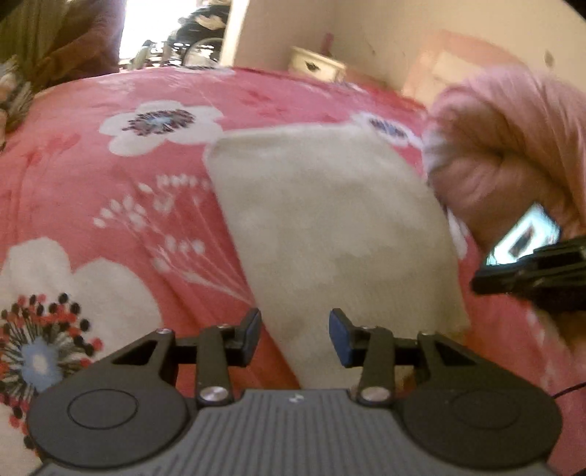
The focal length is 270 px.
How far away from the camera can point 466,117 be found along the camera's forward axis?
1.087ft

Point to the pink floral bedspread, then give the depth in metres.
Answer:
[110,190], 0.242 metres

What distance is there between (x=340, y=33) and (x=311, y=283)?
1.841 meters

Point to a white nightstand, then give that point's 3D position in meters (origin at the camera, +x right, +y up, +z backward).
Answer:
(317,68), at (0.120, 1.006, -1.276)

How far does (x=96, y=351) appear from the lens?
5.55 inches

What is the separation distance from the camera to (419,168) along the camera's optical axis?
52.2 centimetres

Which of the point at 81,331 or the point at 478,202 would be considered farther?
the point at 478,202

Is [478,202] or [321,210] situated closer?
[321,210]

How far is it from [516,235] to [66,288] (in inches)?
21.18

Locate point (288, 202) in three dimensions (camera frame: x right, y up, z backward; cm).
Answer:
(-0.6, 3.9, -22.8)

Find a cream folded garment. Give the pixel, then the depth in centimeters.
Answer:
(330, 227), 21.7 centimeters

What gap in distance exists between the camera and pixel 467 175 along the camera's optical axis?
1.200ft

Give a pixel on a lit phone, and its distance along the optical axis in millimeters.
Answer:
[520, 238], 303 millimeters

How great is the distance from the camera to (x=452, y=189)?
396 mm

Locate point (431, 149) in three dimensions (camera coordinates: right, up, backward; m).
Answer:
(0.236, 0.172, -0.408)

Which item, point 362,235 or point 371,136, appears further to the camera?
point 371,136

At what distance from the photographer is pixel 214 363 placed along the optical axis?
7.0cm

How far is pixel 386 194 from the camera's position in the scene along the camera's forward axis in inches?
9.56

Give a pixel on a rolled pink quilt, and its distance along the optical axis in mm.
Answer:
(513, 147), 306 mm

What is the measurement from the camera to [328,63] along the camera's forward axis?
121.0 centimetres

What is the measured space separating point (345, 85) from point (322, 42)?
78.0 centimetres

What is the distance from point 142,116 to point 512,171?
622 millimetres
